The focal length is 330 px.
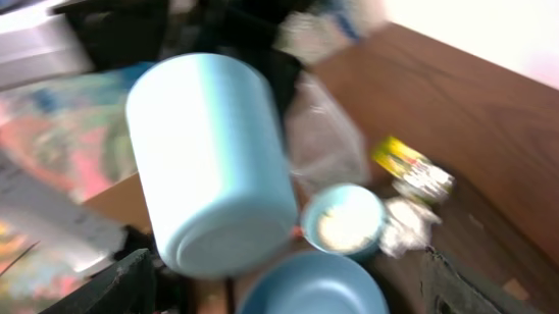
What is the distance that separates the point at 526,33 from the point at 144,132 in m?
0.67

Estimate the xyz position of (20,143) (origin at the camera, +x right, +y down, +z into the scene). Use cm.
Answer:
(-74.1, -4.0, 96.6)

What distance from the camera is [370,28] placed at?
994mm

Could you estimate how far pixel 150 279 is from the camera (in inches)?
3.13

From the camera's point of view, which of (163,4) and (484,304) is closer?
(484,304)

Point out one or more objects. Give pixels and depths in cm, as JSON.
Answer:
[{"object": "yellow wrapper", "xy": [414, 168], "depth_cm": 52.8}]

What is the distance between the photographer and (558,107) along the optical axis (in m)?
0.54

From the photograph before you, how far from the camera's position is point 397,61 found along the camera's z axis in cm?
83.9

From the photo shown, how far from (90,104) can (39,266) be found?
646 mm

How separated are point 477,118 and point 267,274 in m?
0.46

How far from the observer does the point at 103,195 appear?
1.08 m

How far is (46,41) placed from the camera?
263mm

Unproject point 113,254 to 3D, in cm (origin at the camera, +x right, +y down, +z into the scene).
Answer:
(-23.2, 13.6, 47.0)

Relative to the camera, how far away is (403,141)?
623mm

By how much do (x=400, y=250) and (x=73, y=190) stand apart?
103.2cm

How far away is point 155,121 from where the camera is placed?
0.467ft

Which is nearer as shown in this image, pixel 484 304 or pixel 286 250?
pixel 484 304

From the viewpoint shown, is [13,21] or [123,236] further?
[123,236]
